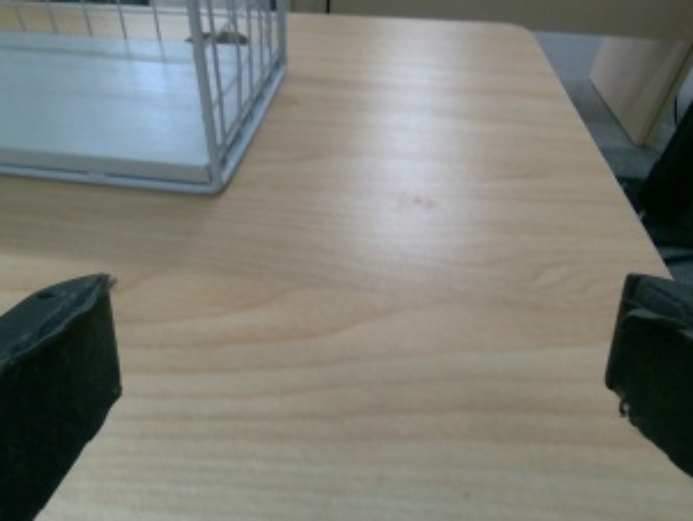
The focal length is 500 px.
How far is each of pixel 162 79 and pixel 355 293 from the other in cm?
19.2

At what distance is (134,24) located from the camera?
39.5 centimetres

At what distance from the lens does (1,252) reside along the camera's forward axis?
19.3cm

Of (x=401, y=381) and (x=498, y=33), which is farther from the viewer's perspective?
(x=498, y=33)

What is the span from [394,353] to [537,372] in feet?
0.148

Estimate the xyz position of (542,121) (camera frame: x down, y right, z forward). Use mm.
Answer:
(-79, 111, 290)

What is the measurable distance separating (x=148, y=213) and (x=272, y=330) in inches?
3.51

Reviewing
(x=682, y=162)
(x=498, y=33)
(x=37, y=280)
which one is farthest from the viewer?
(x=682, y=162)

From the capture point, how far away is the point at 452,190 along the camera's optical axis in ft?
0.772

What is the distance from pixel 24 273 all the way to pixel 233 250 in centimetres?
8.1

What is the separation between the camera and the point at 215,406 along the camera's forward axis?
0.147m

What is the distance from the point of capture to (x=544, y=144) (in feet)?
0.884

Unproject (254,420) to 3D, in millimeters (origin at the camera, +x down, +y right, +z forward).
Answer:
(47, -27, 144)

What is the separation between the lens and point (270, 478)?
132 millimetres

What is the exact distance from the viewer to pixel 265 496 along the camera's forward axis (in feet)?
0.423

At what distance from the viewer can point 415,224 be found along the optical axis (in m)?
0.215

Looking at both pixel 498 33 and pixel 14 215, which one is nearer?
pixel 14 215

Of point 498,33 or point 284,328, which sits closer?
point 284,328

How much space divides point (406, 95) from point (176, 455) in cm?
24.9

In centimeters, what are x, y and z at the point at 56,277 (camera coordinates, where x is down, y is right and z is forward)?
(0.7, -11.1, 18.5)

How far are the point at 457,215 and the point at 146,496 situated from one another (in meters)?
0.159

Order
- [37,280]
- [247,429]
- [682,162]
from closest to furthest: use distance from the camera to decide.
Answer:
1. [247,429]
2. [37,280]
3. [682,162]

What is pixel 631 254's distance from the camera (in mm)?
206
